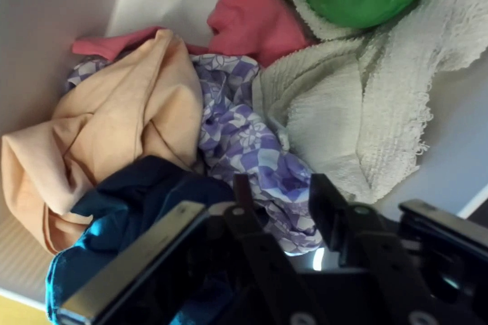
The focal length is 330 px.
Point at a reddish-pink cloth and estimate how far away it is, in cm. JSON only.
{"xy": [257, 30], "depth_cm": 27.4}
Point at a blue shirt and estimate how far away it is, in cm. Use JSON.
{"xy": [143, 194], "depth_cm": 24.4}
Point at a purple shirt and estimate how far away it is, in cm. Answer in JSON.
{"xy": [247, 135], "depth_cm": 23.8}
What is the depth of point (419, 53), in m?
0.223
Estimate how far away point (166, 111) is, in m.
0.255
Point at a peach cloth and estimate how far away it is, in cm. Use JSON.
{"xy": [131, 108], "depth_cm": 24.5}
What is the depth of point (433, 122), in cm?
25.3
